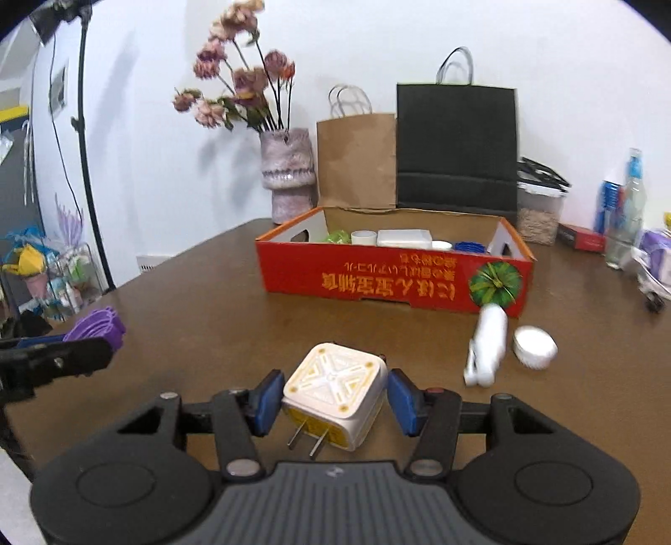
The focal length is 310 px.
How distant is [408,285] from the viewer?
336mm

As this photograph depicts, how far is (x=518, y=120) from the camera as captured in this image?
0.528m

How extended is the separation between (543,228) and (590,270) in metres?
0.152

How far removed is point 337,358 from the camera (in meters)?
0.140

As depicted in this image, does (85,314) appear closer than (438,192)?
Yes

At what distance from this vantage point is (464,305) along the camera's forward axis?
1.066ft

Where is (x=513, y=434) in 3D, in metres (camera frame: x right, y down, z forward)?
(0.045, 0.033, 0.065)

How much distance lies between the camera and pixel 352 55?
23.10 inches

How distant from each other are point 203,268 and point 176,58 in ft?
2.877

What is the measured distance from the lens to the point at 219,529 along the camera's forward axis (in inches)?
1.49

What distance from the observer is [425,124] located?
0.534 meters

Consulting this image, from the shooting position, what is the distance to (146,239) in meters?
1.165

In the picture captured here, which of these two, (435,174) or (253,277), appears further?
(435,174)

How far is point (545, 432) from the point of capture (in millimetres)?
65

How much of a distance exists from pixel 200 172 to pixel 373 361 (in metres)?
1.018

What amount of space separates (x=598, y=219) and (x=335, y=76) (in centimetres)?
73.2

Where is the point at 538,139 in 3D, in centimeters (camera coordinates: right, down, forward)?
(46.0, -37.3, 52.8)

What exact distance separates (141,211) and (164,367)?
1.145 m

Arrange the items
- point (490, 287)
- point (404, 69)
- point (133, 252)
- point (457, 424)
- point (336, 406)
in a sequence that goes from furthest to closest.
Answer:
1. point (133, 252)
2. point (404, 69)
3. point (490, 287)
4. point (336, 406)
5. point (457, 424)

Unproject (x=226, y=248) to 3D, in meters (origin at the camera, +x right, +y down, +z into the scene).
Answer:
(-0.227, -0.111, 0.608)

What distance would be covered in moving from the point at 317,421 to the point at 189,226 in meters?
1.106

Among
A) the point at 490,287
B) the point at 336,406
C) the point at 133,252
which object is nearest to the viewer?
the point at 336,406
